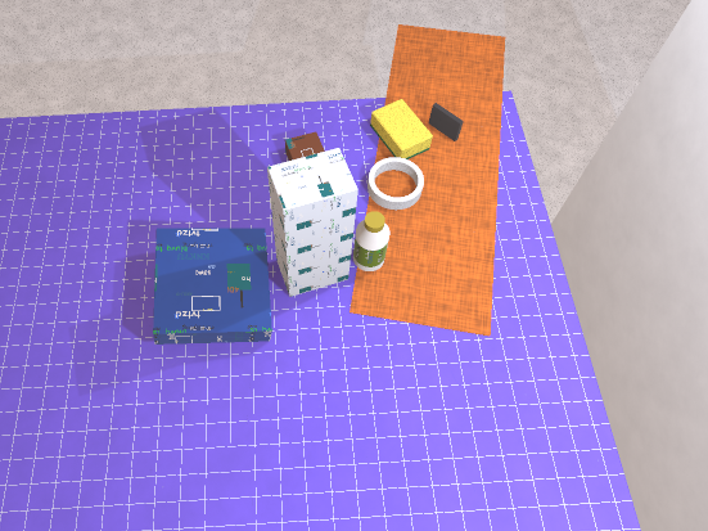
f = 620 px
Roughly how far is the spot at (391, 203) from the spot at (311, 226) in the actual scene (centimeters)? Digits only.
27.0
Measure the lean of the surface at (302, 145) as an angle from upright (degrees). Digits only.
90
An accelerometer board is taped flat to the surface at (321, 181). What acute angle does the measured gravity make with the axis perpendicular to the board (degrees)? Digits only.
0
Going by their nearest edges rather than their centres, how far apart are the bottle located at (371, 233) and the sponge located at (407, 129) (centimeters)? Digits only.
17.8
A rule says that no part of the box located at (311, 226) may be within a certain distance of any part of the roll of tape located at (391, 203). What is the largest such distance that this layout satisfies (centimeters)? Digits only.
11.0
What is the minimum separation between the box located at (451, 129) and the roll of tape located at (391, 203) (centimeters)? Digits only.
10.6
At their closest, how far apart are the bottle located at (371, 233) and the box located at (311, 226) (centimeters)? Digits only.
2.0
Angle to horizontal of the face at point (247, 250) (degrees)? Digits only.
9
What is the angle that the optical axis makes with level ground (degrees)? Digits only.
61
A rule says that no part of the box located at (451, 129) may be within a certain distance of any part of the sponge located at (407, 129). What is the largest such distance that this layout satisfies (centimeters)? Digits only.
3.1
